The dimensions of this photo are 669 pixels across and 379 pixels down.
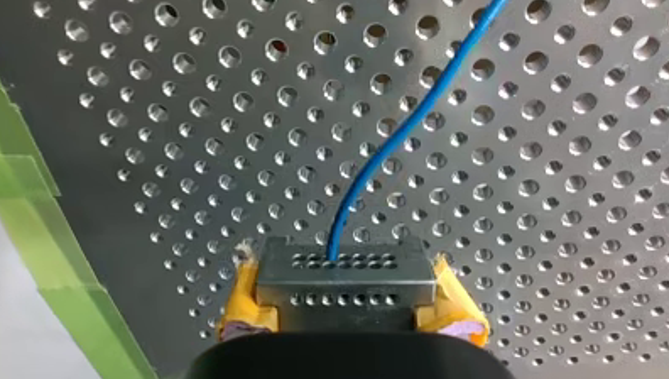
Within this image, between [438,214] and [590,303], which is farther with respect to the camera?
[590,303]

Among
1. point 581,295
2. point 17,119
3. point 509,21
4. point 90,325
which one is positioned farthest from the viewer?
point 90,325

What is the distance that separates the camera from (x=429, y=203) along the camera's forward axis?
24.7 centimetres

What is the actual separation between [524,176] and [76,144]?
212 millimetres

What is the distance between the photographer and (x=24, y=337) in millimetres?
343

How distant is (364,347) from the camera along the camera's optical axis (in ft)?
0.26

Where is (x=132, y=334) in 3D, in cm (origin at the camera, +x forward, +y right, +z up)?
(33.0, -13.2, -9.4)

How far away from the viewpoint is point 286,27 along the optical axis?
20.4 centimetres

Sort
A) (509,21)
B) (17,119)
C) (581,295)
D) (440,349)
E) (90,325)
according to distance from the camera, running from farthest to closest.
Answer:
(90,325)
(581,295)
(17,119)
(509,21)
(440,349)

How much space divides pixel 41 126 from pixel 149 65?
6.8cm

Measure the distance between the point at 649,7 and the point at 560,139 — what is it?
0.192 ft

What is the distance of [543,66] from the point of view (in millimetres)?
205

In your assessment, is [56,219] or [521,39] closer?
[521,39]

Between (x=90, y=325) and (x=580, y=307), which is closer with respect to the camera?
(x=580, y=307)

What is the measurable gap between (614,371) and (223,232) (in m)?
0.25

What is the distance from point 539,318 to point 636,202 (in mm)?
89

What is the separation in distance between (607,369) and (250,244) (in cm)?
22.9

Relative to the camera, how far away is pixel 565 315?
0.931ft

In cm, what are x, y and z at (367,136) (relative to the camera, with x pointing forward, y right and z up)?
(22.9, 1.5, 2.4)

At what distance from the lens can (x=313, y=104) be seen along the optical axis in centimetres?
22.2

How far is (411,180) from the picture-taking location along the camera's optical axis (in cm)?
24.4

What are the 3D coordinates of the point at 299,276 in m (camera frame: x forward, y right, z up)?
(0.116, -0.008, -0.020)

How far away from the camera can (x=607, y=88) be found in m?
0.21
